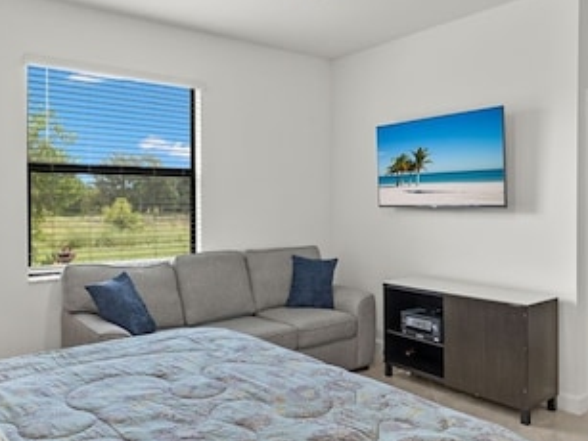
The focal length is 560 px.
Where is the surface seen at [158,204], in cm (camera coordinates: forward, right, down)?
(442, -106, -13)

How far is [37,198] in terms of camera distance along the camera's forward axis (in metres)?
3.88

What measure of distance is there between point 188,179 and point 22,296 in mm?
1493

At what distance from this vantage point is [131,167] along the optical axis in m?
4.28

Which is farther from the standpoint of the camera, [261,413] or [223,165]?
[223,165]

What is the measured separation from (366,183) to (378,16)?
1481 mm

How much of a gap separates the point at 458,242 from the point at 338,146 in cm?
163

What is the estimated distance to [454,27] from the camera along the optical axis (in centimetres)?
415

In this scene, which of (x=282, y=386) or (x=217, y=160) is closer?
(x=282, y=386)

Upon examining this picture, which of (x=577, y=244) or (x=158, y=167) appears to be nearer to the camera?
(x=577, y=244)

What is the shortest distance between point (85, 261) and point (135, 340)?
1.73 m

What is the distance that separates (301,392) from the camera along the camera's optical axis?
1.86 meters

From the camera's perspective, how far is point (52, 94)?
3.90 metres

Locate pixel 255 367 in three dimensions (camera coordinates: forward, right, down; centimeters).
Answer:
(214, -14, 55)

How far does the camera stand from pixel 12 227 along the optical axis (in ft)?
12.1

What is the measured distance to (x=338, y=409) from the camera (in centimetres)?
172

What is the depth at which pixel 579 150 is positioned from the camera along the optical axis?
3.42 metres

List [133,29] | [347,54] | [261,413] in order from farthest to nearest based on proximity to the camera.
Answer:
[347,54] → [133,29] → [261,413]

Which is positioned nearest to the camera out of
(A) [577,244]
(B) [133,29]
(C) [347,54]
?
(A) [577,244]

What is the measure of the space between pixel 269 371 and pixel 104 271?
2139mm

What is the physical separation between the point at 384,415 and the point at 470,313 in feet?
7.08

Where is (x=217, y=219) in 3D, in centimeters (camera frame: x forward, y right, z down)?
(461, -62, -1)

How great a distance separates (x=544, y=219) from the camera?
3.61 meters
